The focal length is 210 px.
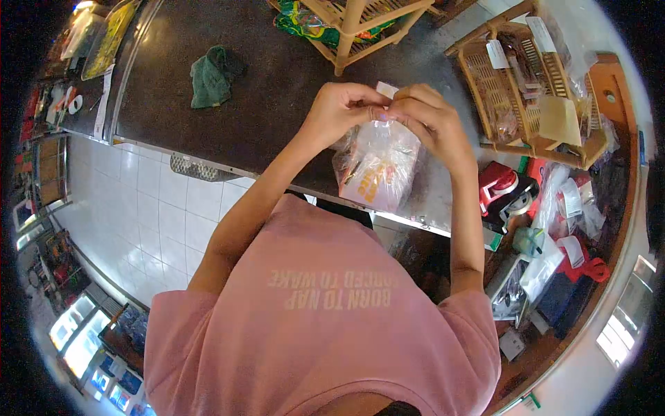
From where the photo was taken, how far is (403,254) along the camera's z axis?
4.424ft

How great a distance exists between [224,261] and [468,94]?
24.39 inches

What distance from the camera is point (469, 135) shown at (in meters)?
0.446

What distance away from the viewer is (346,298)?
19.4 centimetres

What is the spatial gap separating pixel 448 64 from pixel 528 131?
275 millimetres

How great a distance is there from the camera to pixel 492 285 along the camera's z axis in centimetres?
55.4

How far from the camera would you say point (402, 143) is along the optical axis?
33.4 centimetres

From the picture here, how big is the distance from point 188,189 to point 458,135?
149.5cm

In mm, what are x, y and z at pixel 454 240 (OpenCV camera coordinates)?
(187, 55, 304)

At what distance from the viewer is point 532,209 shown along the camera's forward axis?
0.486 metres

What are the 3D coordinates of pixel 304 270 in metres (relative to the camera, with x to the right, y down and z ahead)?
(-0.034, 0.064, 0.208)

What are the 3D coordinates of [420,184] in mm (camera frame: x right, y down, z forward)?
(194, -52, 476)

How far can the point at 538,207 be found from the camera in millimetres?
474

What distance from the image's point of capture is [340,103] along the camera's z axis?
0.723 feet

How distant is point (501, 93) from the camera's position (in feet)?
1.313

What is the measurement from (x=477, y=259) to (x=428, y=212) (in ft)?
0.723
